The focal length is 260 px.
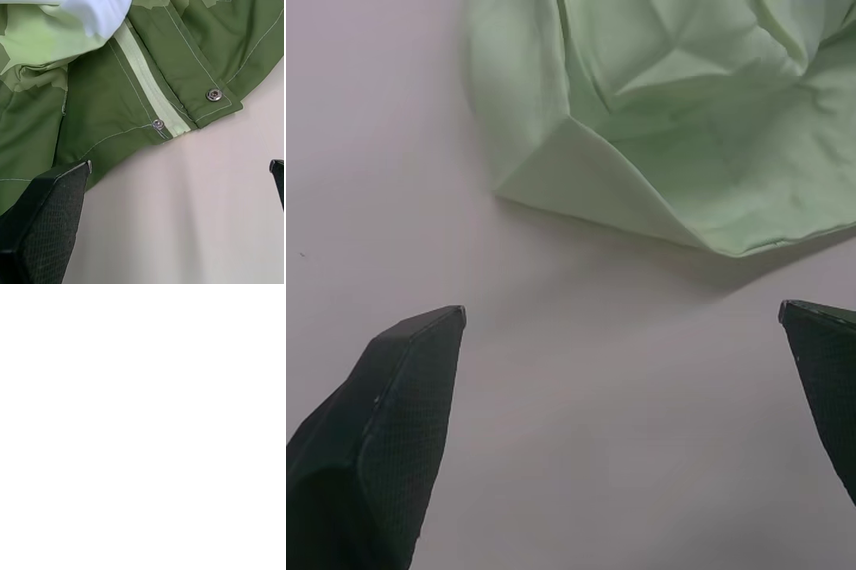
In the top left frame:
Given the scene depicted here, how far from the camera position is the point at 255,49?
22.0 centimetres

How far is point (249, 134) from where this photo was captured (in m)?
0.205

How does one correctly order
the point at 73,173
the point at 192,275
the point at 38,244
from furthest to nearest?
the point at 192,275, the point at 73,173, the point at 38,244

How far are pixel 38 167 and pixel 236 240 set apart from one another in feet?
0.471

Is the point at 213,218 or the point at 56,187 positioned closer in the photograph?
the point at 56,187

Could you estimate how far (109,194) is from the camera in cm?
20.0

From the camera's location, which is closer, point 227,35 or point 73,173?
point 73,173

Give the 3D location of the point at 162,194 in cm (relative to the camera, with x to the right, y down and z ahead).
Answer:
(1.5, 3.9, 19.6)

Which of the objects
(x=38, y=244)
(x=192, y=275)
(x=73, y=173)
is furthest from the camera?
(x=192, y=275)

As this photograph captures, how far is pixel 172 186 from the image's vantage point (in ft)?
0.647

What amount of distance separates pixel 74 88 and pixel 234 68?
134 millimetres

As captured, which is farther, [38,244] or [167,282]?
[167,282]

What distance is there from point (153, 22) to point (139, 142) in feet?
0.356

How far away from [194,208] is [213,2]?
190mm

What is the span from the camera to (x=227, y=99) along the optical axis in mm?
208

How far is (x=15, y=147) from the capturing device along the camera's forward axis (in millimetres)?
187

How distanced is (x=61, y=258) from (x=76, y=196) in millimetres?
21

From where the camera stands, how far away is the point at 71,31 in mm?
210

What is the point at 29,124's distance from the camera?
19.8 cm

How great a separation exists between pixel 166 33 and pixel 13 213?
0.202 meters

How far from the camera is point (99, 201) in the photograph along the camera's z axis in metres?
0.199

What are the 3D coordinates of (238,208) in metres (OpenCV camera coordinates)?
(0.069, 0.048, 0.183)

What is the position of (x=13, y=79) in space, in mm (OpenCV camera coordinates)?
(-94, -46, 201)
